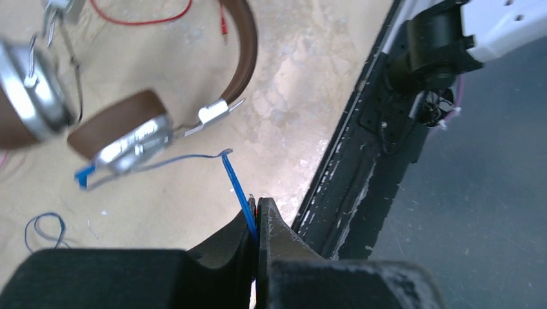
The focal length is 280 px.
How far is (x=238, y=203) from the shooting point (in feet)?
1.262

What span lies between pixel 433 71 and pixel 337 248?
26.0 cm

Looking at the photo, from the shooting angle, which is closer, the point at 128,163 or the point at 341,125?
the point at 128,163

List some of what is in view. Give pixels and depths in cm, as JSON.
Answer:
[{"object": "ear cup", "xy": [119, 125], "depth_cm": 19.3}]

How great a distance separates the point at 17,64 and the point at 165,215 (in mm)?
242

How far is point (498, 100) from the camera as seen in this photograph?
0.467 m

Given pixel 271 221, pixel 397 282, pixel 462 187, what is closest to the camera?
pixel 397 282

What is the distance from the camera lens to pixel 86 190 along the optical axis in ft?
1.157

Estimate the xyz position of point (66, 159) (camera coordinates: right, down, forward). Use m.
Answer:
(-0.271, 0.003, 0.353)

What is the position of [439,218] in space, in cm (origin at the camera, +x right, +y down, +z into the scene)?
(25.1, 9.5, 42.5)

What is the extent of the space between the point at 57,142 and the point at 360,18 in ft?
1.564

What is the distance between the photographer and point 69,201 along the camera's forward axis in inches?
13.72

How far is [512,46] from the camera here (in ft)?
0.891

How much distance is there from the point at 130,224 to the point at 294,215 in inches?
8.61

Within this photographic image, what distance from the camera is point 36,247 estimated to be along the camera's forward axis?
33.7 cm

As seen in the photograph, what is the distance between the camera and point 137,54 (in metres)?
0.381

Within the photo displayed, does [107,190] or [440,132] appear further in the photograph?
[440,132]

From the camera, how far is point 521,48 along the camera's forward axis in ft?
1.594
